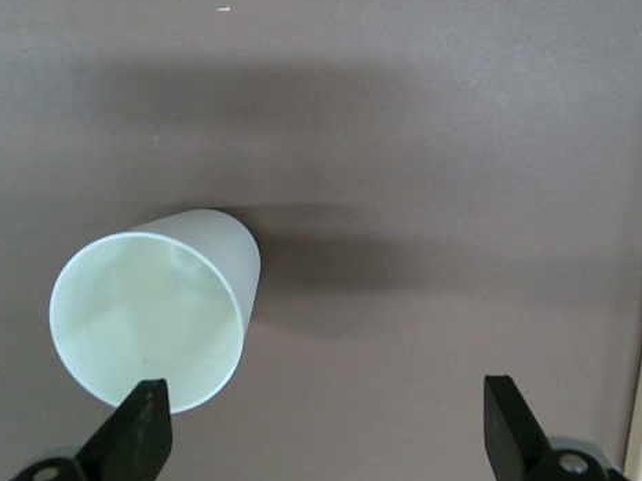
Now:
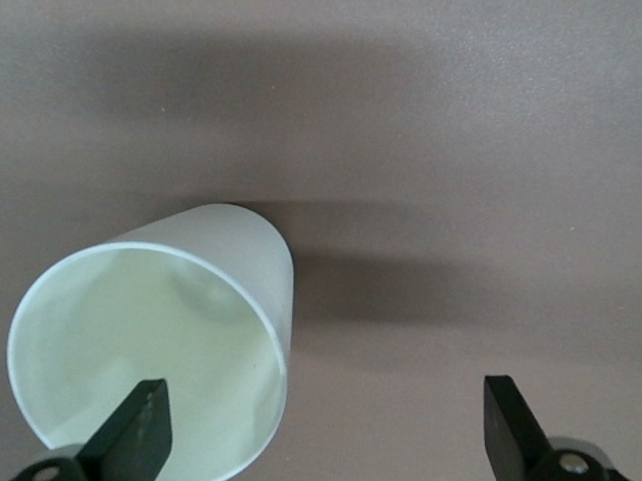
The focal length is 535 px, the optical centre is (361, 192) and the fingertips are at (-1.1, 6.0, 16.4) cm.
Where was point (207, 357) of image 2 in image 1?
[193, 324]
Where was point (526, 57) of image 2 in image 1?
[462, 77]
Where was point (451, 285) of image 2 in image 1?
[392, 259]
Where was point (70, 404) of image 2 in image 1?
[94, 355]
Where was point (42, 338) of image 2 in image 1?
[72, 307]
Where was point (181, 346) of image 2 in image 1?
[173, 314]
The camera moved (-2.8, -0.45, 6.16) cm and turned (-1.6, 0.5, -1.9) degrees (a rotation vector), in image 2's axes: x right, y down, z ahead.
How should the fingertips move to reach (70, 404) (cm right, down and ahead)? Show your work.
In image 1: (94, 355)
Lens distortion: small
Corrected for the turn = (94, 355) rotated by (1.6, -0.5, 1.9) degrees = (85, 331)
Shift in y = 331 - 404 = -73 px
Pixels from centre = 331 - 192 = 139 px
Depth = (focal length * move down - pixels from centre * move ahead) / shift = (535 * (-0.45) - 139 * 6.16) / (-73) = (-240.75 - 856.24) / (-73) = -1096.99 / (-73) = 15.0 cm
Right of the camera = (x - centre x) * depth / focal length = (70 - 361) * 15.0 / 535 = -8.2 cm
Down from the camera = (y - centre y) * depth / focal length = (404 - 192) * 15.0 / 535 = 5.9 cm
From the fingertips = (right, down, depth) - fingertips = (-8.2, 5.9, 15.0) - (-1.1, 6.0, 16.4) = (-7.1, -0.1, -1.4) cm
Between the fingers? no
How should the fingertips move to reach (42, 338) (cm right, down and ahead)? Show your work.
In image 1: (72, 307)
Lens distortion: small
Corrected for the turn = (72, 307) rotated by (1.6, -0.5, 1.9) degrees = (64, 282)
Shift in y = 282 - 338 = -56 px
Pixels from centre = 282 - 192 = 90 px
Depth = (focal length * move down - pixels from centre * move ahead) / shift = (535 * (-0.45) - 90 * 6.16) / (-56) = (-240.75 - 554.4) / (-56) = -795.15 / (-56) = 14.2 cm
Right of the camera = (x - centre x) * depth / focal length = (42 - 361) * 14.2 / 535 = -8.5 cm
Down from the camera = (y - centre y) * depth / focal length = (338 - 192) * 14.2 / 535 = 3.9 cm
From the fingertips = (right, down, depth) - fingertips = (-8.5, 3.9, 14.2) - (-1.1, 6.0, 16.4) = (-7.4, -2.1, -2.2) cm
Between the fingers? no
